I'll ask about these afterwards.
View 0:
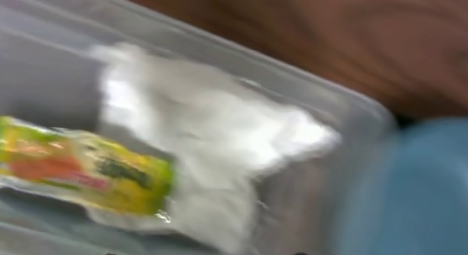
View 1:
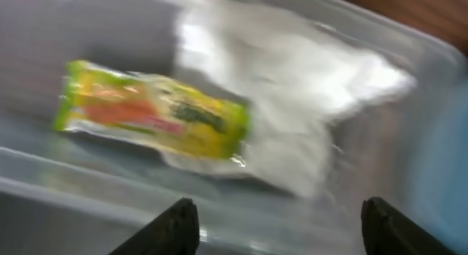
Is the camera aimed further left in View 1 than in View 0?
yes

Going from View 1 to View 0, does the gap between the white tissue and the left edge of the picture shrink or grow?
shrink

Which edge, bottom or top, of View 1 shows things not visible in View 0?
bottom

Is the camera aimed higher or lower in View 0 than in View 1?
higher

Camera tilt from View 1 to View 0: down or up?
up

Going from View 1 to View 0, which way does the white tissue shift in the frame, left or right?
left

